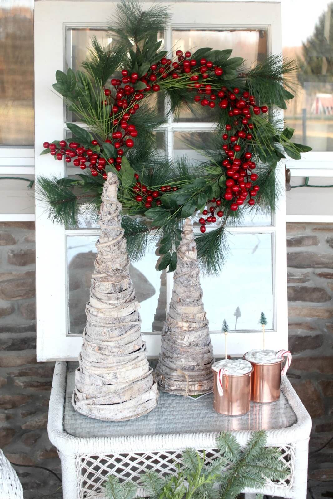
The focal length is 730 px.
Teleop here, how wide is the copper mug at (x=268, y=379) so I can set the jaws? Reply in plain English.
Measured across, the copper mug at (x=268, y=379) comes to 0.10 m.
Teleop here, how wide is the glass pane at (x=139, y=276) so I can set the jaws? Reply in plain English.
Measured across, the glass pane at (x=139, y=276) comes to 0.25 m.
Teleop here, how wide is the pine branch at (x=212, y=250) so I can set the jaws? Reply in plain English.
Measured across, the pine branch at (x=212, y=250) comes to 0.07 m.
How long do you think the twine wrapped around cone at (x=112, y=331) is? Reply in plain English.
Judging from the image, the twine wrapped around cone at (x=112, y=331) is about 0.52 m long.
